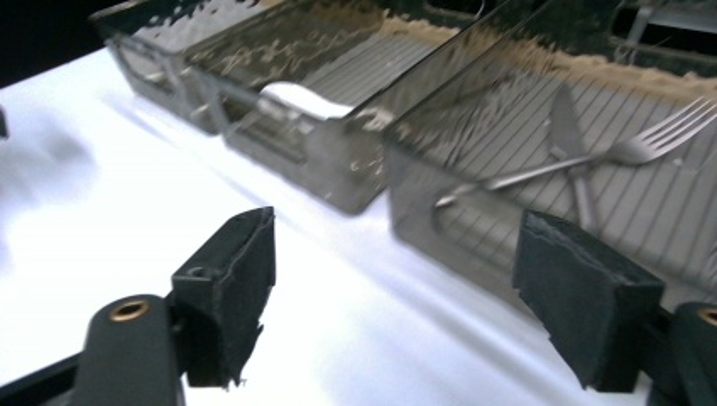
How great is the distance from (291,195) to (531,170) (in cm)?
16.8

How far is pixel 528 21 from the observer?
257mm

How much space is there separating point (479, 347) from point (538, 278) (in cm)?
10.5

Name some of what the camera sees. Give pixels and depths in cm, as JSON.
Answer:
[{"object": "knife", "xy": [569, 144], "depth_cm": 26.6}]

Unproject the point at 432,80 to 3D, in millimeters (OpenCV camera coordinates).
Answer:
(48, -80, 240)

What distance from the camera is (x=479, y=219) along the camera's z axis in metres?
0.169

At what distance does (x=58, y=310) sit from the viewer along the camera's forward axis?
222mm

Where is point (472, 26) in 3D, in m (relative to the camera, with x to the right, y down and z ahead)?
(0.077, -0.119, 0.247)

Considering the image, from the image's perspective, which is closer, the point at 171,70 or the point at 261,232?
the point at 261,232

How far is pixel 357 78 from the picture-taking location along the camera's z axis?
0.363 metres

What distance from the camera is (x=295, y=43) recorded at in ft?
1.124

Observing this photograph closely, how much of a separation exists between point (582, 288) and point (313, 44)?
0.346 metres

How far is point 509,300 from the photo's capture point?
0.618 feet

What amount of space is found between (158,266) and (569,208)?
264mm

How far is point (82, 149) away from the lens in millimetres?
335

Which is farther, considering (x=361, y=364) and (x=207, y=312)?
(x=361, y=364)

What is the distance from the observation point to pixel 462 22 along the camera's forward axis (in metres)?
0.375

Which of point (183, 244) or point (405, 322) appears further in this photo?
point (183, 244)
